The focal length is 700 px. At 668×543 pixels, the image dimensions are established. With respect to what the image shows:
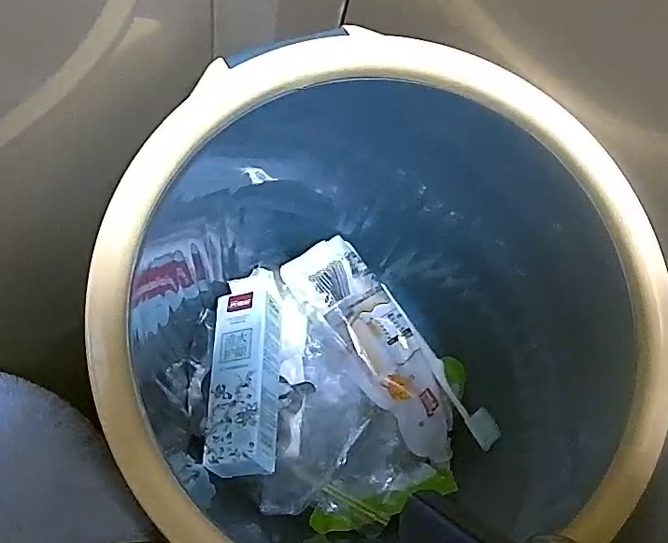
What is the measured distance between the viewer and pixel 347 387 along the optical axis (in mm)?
515

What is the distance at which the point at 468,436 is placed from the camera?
19.76 inches

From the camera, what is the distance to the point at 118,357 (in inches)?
13.04

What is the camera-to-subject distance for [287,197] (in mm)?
506

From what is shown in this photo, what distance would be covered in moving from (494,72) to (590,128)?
6.4 centimetres

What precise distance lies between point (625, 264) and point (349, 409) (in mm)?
242

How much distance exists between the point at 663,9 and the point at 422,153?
0.664 ft

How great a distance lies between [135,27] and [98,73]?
29mm

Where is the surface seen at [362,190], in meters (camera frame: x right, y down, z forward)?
(0.022, -0.060, 0.513)

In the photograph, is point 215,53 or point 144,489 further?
point 215,53

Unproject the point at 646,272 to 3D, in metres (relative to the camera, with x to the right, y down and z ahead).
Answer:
(0.169, -0.002, 0.347)

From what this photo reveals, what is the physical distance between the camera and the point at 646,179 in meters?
0.38

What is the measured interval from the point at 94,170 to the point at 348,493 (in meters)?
0.29

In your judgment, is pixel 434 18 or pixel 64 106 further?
pixel 434 18

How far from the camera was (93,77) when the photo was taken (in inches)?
12.26

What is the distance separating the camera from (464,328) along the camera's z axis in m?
0.54

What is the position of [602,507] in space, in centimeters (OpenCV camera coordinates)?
(14.5, 11.7, 32.8)

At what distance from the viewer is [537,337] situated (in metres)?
0.46

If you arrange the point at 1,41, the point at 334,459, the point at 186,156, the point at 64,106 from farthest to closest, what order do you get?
the point at 334,459
the point at 186,156
the point at 64,106
the point at 1,41

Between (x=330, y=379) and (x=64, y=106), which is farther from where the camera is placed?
(x=330, y=379)

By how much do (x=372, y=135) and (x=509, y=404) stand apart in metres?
0.21

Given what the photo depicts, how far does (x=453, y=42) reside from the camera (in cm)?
39.5

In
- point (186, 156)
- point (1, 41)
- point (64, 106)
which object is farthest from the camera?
point (186, 156)
